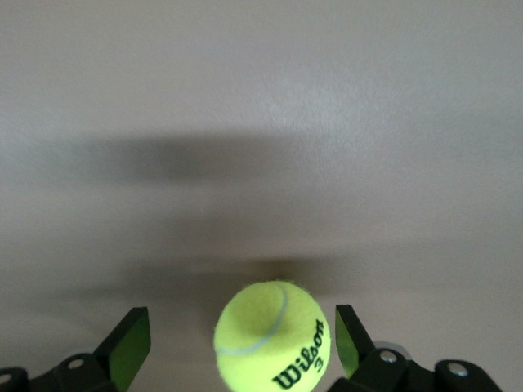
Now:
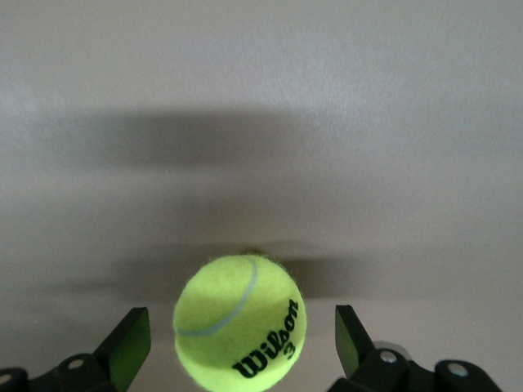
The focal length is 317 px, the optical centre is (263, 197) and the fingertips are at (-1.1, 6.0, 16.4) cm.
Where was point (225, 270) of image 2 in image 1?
[260, 295]
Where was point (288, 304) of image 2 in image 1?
[316, 323]
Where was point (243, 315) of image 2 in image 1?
[279, 335]
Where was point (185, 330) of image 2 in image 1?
[228, 350]
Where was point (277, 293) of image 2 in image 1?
[306, 314]
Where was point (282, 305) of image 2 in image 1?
[310, 325]
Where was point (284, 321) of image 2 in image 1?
[313, 338]
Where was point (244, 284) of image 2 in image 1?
[278, 307]
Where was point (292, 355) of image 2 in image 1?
[320, 368]
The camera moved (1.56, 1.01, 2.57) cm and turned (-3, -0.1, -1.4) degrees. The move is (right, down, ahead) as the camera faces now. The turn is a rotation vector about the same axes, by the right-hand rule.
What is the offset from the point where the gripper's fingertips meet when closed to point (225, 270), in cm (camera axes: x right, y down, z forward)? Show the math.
Match in image 1: (260, 295)
Lens distortion: small
Corrected for the turn = (260, 295) rotated by (3, 0.1, 1.4) degrees = (258, 277)
Parallax in x = 258 - 225 = 33 px
Pixels from centre = 258 - 263 = -5 px
Depth = (focal length · move right - pixels from centre · move ahead) / parallax = (317 · 1.56 - (-5) · 2.57) / 33 = (494.52 - (-12.85)) / 33 = 507.37 / 33 = 15.4 cm
Right of the camera = (x - centre x) · depth / focal length = (225 - 263) · 15.4 / 317 = -1.8 cm
Down from the camera = (y - centre y) · depth / focal length = (270 - 197) · 15.4 / 317 = 3.5 cm
From the fingertips = (right, down, depth) - fingertips = (-1.8, 3.5, 15.4) - (-1.1, 6.0, 16.4) = (-0.7, -2.5, -1.0) cm
Between the fingers? no
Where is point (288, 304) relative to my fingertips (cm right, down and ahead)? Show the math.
Match in image 1: (316, 323)
Lens distortion: small
Corrected for the turn = (316, 323) rotated by (3, 0.1, 1.4) degrees = (313, 305)
Parallax in x = 313 - 288 = 25 px
Pixels from centre = 313 - 263 = 50 px
Depth = (focal length · move right - pixels from centre · move ahead) / parallax = (317 · 1.56 - 50 · 2.57) / 25 = (494.52 - 128.5) / 25 = 366.02 / 25 = 14.6 cm
Right of the camera = (x - centre x) · depth / focal length = (288 - 263) · 14.6 / 317 = 1.2 cm
Down from the camera = (y - centre y) · depth / focal length = (304 - 197) · 14.6 / 317 = 4.9 cm
From the fingertips = (right, down, depth) - fingertips = (1.2, 4.9, 14.6) - (-1.1, 6.0, 16.4) = (2.3, -1.1, -1.8) cm
Between the fingers? maybe
